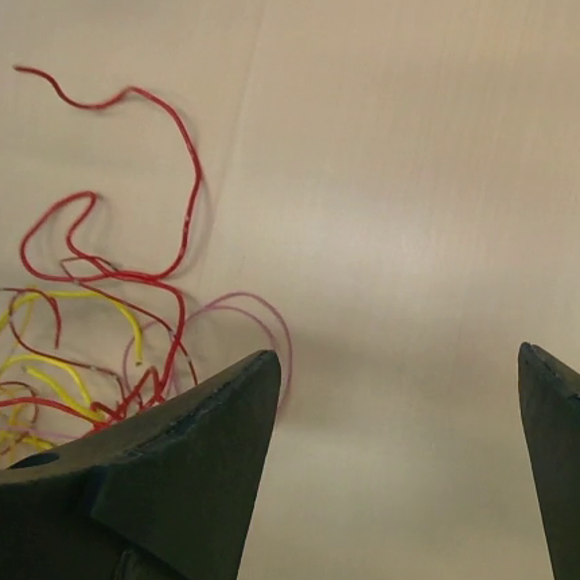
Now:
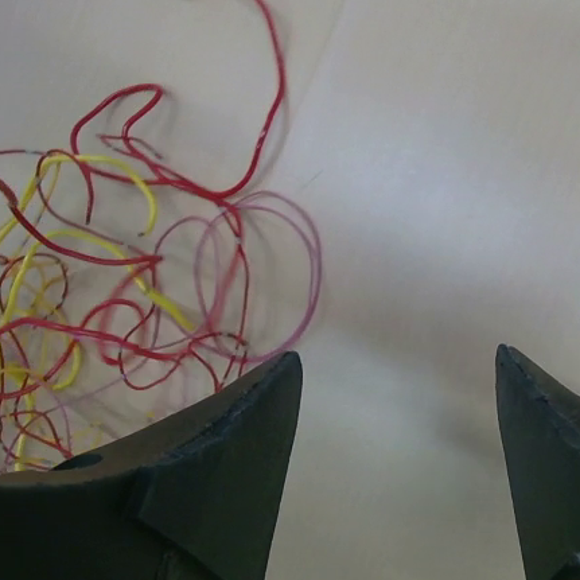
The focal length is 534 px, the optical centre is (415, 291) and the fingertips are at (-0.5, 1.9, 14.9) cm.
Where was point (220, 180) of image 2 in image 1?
[160, 267]
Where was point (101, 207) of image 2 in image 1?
[65, 329]
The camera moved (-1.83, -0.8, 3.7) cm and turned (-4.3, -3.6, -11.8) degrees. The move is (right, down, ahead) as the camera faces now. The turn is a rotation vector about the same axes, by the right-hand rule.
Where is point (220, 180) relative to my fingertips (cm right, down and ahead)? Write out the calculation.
Same point in image 1: (160, 267)
Lens distortion: small
Without the rotation = (160, 267) rotated by (4.3, 3.6, 11.8) degrees = (212, 181)
Shift in x = 212 - 220 = -8 px, too small to triangulate
Depth ≈ 25.3 cm
Right of the camera = (x - centre x) × depth / focal length = (220 - 415) × 25.3 / 534 = -9.2 cm
Down from the camera = (y - centre y) × depth / focal length = (180 - 291) × 25.3 / 534 = -5.3 cm
From the fingertips = (right, down, depth) - fingertips = (-9.2, -5.3, 25.3) - (-0.5, 1.9, 14.9) = (-8.7, -7.2, 10.4) cm
If I closed now, would that point be between the fingertips? no
